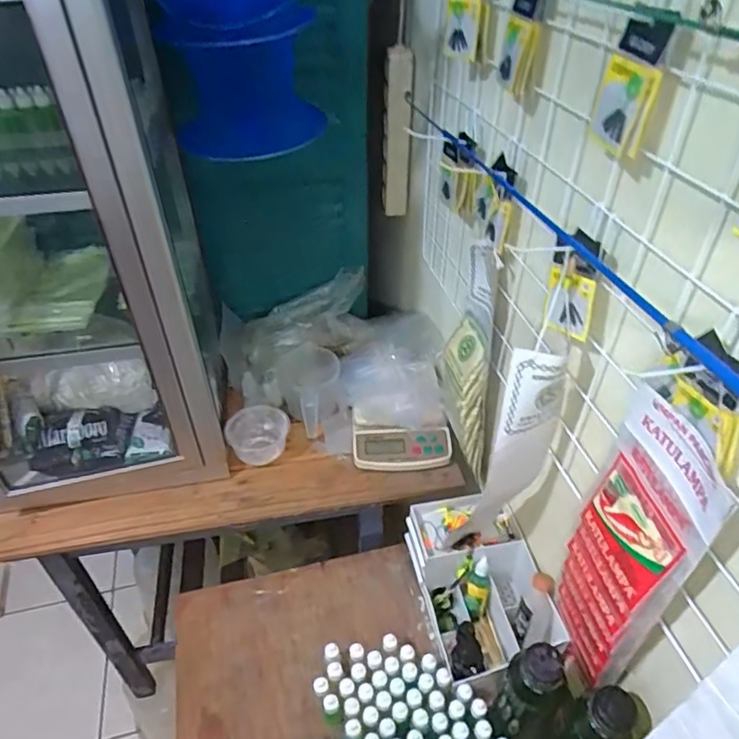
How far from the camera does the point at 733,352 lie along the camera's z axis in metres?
0.384

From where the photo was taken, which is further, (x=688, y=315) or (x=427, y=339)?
(x=427, y=339)

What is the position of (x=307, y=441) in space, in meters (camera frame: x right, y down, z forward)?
(-0.102, 0.118, 0.929)

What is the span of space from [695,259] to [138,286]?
2.713 ft

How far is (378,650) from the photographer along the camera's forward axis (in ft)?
2.347

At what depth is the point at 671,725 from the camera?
1.434 ft

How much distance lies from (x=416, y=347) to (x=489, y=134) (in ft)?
1.266

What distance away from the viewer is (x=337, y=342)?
106.2cm

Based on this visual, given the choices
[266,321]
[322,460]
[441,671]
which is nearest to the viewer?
[441,671]

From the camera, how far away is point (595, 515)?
21.12 inches

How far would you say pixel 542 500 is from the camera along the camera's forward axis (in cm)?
71.6

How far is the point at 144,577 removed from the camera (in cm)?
154.9

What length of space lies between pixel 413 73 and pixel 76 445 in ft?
2.407

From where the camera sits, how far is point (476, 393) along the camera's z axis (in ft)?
2.497

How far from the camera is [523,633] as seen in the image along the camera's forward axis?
721mm

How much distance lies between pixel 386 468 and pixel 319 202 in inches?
24.51

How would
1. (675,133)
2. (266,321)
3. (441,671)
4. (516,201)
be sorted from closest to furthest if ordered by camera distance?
(675,133) → (516,201) → (441,671) → (266,321)

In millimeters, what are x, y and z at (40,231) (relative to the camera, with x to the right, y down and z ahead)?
(-523, -219, 904)

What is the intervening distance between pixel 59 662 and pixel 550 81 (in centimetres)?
179.1

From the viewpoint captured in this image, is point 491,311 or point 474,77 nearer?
point 474,77

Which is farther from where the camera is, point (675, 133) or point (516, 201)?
point (516, 201)

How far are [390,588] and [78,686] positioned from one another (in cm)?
123.7

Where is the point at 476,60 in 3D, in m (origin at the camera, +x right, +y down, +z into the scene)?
(0.115, -0.332, 0.613)
